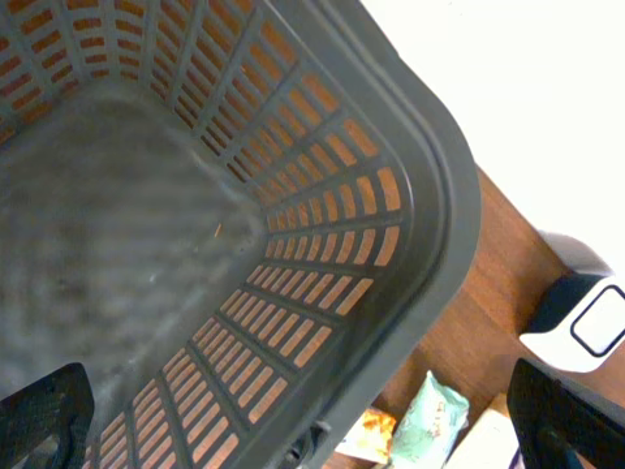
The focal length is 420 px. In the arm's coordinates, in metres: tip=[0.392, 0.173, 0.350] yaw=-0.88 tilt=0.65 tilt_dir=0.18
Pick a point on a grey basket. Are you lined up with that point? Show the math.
Grey basket: at (202, 235)
Spot straight below the gripper: (180, 301)
Error right in the image ≈ 0.019 m
Error up in the image ≈ 0.065 m
Image right, in the arm's axes = (cos(yaw), sin(yaw)) = (cos(-0.88), sin(-0.88)) = (0.637, -0.771)
Image up, in the arm's axes = (-sin(yaw), cos(yaw)) = (0.771, 0.637)
Move = error right · image right + error up · image up = 0.019 · (0.637, -0.771) + 0.065 · (0.771, 0.637) = (0.062, 0.027) m
Target = tip + move = (0.392, 0.173) + (0.062, 0.027) = (0.454, 0.200) m
Distance to move = √(0.062² + 0.027²) = 0.068 m
Lined up (within 0.02 m)? 0.068 ≥ 0.02, so no
